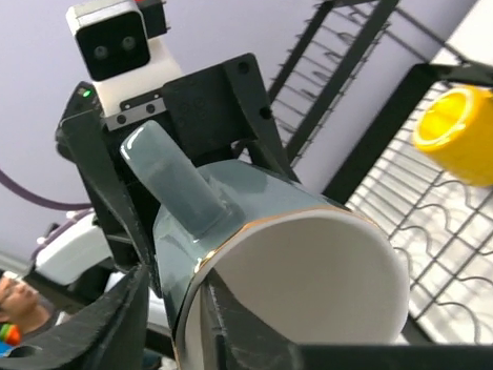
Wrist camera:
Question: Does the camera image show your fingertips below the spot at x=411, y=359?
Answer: no

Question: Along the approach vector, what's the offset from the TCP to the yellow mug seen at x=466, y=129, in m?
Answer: 0.264

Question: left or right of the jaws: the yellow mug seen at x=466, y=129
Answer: right

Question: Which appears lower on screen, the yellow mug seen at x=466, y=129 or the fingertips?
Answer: the fingertips

